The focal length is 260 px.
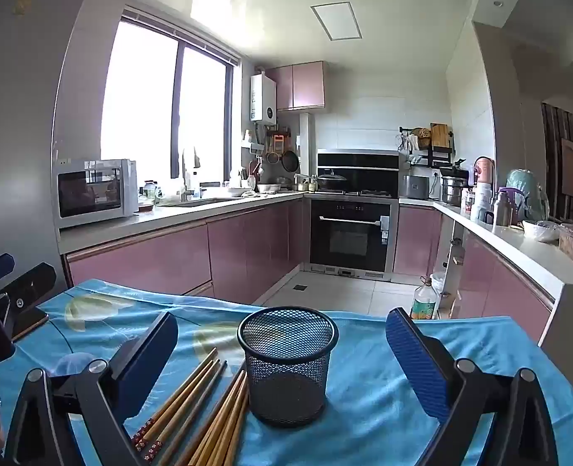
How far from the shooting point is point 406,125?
2.466 m

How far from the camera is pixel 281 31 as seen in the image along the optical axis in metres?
1.805

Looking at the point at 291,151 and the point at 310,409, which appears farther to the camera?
the point at 291,151

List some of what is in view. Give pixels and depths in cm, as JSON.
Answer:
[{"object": "holder", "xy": [287, 364], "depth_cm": 17.9}, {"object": "table", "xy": [383, 433], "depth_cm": 18.0}]

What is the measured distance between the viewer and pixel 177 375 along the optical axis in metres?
0.263

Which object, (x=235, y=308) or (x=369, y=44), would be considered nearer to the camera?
(x=235, y=308)

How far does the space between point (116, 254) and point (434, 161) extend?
287.6 cm

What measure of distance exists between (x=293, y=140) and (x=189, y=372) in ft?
9.847

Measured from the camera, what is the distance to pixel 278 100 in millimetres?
2693

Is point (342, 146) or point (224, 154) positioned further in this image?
point (342, 146)

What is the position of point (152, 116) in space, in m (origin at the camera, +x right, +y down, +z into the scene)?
(-0.973, -0.866, 1.555)

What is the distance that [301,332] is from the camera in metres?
0.239

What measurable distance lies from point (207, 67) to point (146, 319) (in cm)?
243.6

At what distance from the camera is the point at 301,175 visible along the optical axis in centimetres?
285.3

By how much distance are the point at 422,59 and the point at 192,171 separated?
2.541 metres

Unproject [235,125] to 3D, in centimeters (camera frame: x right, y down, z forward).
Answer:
(-50.8, -109.6, 242.3)

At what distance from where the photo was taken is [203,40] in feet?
5.638

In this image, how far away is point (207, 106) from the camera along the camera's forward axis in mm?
2150
